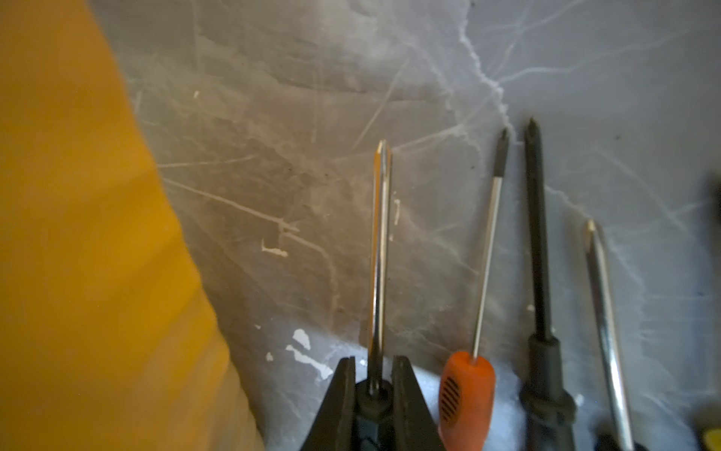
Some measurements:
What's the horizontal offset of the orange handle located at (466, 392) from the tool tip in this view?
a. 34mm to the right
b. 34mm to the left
a
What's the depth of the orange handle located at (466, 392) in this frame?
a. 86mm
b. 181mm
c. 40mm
a
